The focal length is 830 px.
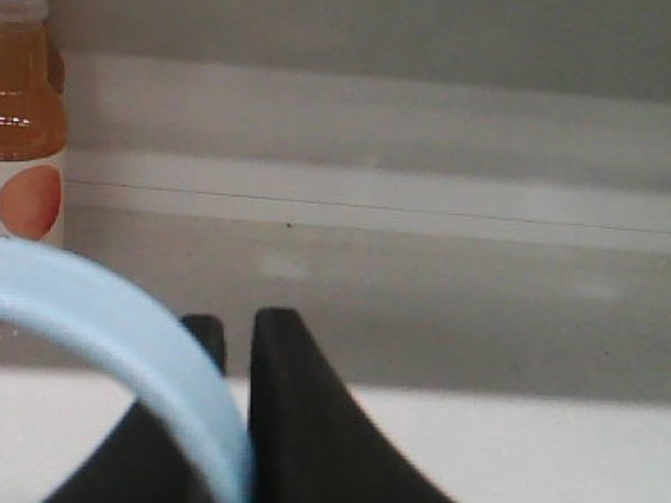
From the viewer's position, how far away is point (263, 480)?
9.8 centimetres

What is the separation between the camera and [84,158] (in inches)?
24.89

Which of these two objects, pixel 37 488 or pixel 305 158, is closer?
pixel 37 488

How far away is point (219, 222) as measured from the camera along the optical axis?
63.1 centimetres

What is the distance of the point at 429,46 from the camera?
62.2cm

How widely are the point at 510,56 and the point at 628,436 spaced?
0.282 metres

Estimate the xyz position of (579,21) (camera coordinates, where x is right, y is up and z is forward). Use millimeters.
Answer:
(180, 172, 630)

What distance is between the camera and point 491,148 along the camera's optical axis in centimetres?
67.4

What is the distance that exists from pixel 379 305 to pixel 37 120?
0.260 meters

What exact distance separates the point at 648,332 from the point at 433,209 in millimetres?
178

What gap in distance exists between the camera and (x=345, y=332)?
1.790ft

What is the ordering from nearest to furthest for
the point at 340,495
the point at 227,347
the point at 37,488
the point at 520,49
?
the point at 340,495, the point at 37,488, the point at 227,347, the point at 520,49

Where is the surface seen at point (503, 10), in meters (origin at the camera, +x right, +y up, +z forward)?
(0.124, 0.178, 0.618)

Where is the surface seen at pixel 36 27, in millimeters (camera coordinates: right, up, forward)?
(-168, 125, 442)

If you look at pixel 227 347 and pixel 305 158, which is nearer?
pixel 227 347

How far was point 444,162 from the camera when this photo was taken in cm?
67.4

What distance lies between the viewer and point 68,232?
22.60 inches

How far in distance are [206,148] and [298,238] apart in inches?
3.99

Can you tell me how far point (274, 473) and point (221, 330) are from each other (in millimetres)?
26

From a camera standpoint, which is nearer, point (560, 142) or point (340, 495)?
point (340, 495)

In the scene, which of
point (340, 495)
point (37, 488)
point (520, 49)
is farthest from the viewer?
point (520, 49)

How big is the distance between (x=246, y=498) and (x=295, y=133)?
0.562m

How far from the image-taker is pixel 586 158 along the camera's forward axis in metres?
0.691
